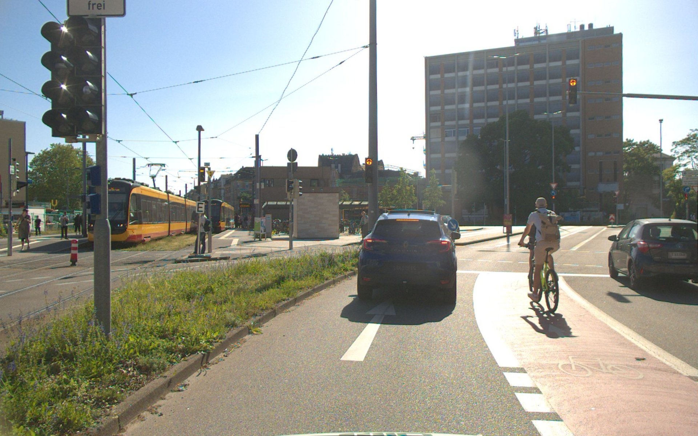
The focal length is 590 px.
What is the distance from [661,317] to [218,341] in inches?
271

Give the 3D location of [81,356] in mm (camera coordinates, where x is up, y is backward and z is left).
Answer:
(-1249, -5406, 2519)

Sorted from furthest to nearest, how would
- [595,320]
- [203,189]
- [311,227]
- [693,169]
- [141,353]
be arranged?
1. [693,169]
2. [311,227]
3. [203,189]
4. [595,320]
5. [141,353]

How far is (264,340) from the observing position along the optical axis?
7.20 m

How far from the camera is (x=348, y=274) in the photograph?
556 inches

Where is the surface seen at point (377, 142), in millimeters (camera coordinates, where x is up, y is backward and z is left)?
(2305, -19663, -773)

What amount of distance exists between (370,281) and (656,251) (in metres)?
6.56

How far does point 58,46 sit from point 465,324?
6.09m

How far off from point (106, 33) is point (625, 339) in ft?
22.9

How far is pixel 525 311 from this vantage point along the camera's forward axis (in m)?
9.61

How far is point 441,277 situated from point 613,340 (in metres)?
3.24

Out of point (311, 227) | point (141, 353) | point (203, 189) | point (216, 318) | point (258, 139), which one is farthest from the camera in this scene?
point (258, 139)

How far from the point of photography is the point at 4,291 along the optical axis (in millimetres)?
12504

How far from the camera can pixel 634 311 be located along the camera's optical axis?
9.78 m

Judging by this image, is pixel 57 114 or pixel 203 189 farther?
pixel 203 189

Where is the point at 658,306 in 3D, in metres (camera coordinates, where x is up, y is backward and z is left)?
(-1.55, -10.31, -5.34)

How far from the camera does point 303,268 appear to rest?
1352 cm

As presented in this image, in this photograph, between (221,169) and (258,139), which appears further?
(258,139)

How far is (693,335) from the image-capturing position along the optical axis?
7.84 metres

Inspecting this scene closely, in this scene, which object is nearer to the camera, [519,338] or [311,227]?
[519,338]

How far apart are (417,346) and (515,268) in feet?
36.7

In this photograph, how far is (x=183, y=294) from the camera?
9606 millimetres

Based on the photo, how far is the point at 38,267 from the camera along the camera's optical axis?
18950mm
